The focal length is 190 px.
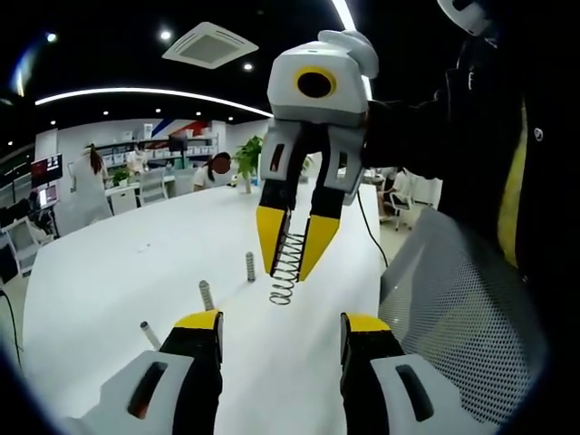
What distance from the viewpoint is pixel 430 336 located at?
0.138 m

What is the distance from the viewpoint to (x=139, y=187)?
229.2cm

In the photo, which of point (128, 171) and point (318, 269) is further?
point (128, 171)

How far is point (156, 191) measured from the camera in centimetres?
255.3

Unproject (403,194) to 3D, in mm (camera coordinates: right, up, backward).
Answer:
(1869, 490, -2598)

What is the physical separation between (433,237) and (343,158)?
9.25 inches

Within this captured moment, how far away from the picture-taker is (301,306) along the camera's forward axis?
0.284 metres

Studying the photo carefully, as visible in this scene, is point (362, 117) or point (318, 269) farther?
point (318, 269)

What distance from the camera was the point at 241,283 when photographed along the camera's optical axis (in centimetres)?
33.9

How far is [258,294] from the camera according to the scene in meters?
0.313

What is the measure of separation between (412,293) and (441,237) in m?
0.097

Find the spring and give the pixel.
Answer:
[284,273]

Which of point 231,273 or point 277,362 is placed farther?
point 231,273

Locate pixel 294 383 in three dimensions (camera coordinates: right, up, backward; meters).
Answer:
(0.009, -0.174, -0.158)

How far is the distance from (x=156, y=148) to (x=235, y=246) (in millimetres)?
5608

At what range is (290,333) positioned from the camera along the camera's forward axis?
0.233 meters

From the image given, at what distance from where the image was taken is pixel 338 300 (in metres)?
0.297

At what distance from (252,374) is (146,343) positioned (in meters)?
0.158
